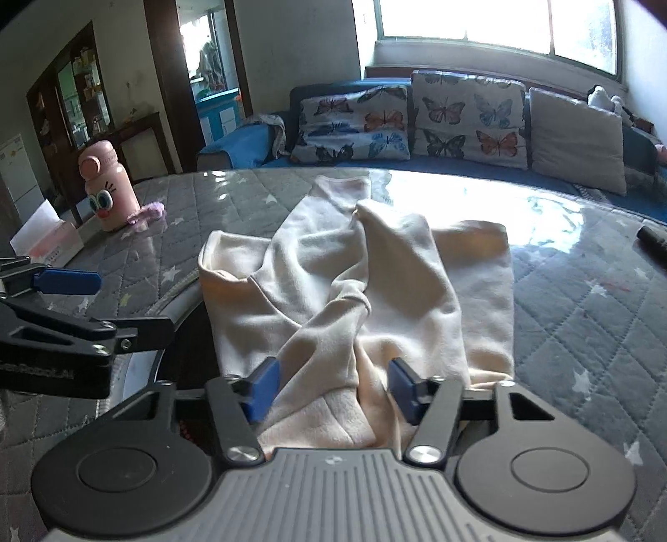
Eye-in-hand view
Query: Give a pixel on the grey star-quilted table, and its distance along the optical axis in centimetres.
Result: x=584, y=317, 19.9 centimeters
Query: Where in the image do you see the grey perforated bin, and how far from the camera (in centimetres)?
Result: I don't see any grey perforated bin in this image.
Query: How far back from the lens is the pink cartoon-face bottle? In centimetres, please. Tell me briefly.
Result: Relative to the camera, the pink cartoon-face bottle sits at a depth of 38.8 centimeters.
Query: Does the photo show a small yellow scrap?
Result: Nope
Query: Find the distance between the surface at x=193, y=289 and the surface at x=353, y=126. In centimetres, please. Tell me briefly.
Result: Going straight from the surface at x=193, y=289 to the surface at x=353, y=126 covers 143.7 centimeters.
